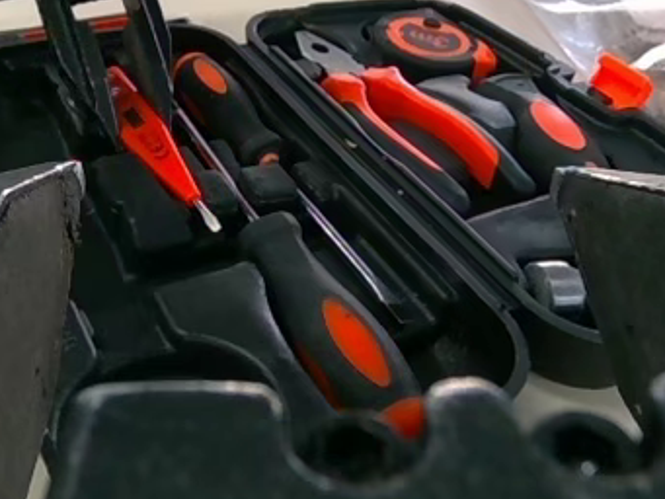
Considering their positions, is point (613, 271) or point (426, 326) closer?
point (613, 271)

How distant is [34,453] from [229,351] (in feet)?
0.48

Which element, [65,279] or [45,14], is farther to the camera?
[45,14]

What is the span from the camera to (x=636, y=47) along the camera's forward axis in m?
0.45

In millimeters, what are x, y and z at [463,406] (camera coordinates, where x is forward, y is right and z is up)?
(56, 9, -11)

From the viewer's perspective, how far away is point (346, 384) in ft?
0.73

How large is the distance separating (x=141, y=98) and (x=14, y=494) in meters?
0.24

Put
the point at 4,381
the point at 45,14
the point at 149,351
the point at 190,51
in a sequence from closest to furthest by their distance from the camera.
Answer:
the point at 4,381 < the point at 149,351 < the point at 45,14 < the point at 190,51

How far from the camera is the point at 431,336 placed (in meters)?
0.25

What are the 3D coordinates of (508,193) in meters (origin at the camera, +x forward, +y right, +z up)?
(0.320, 0.071, 0.023)

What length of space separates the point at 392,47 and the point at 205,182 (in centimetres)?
15.3

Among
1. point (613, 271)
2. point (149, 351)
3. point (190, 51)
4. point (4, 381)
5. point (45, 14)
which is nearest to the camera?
point (4, 381)

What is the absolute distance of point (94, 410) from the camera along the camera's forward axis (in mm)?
54

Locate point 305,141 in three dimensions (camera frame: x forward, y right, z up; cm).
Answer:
(31.2, -1.1, 4.4)

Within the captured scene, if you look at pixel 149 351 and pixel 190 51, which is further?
pixel 190 51

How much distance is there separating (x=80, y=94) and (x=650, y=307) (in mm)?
252

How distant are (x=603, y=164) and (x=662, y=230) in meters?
0.26

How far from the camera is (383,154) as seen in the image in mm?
301

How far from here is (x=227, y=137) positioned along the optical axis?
1.011ft

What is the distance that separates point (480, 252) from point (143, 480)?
0.23 metres

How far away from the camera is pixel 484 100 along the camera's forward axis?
1.182ft

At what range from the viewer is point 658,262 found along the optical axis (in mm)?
82

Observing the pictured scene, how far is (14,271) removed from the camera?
73 millimetres
